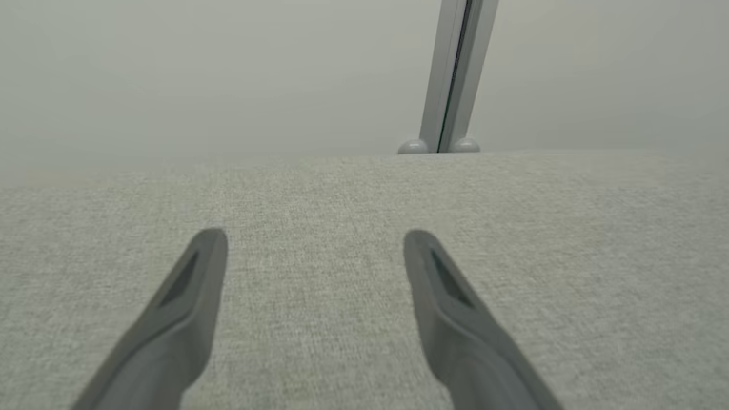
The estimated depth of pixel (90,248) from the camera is 18 cm.
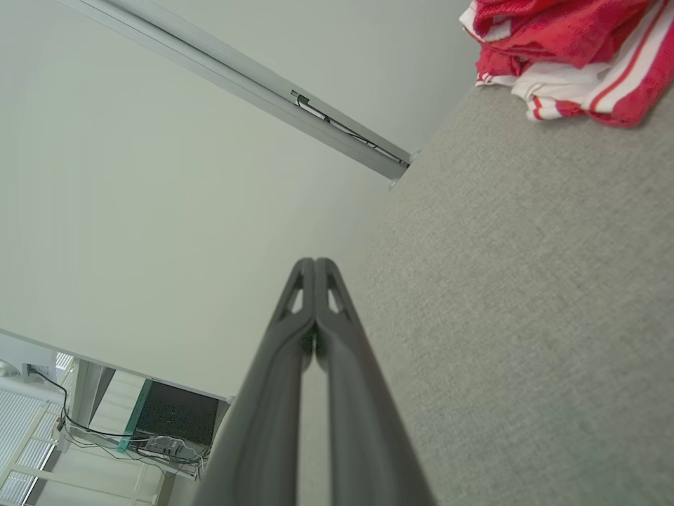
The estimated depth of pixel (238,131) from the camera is 64 cm.
